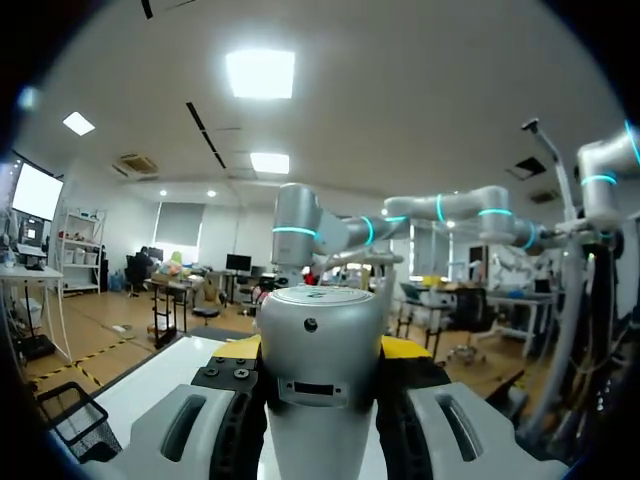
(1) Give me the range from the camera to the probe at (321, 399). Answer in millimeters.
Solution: 65 mm
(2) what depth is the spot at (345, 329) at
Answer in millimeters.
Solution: 69 mm
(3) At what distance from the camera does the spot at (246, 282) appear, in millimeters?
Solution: 4252 mm
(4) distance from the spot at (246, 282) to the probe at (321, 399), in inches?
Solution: 179 in
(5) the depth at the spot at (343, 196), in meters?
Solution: 4.32 m
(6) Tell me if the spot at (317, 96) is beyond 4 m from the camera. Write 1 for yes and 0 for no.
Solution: 0
